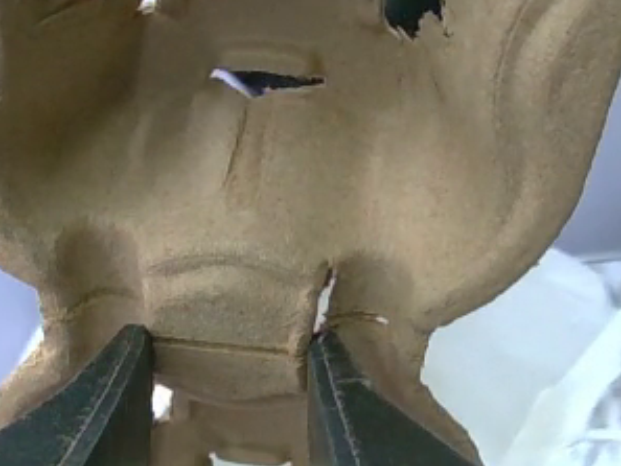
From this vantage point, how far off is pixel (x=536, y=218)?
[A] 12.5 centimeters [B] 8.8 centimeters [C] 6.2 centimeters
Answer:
[A]
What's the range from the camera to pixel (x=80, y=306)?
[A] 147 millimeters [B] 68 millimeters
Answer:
[A]
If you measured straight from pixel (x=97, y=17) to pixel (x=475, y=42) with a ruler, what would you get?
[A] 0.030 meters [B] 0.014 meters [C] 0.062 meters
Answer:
[C]
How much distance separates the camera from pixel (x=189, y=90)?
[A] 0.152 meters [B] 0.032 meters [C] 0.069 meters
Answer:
[A]
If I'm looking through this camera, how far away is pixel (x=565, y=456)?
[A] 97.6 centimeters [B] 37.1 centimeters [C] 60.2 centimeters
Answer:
[C]
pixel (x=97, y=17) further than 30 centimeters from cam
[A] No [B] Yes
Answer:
[A]
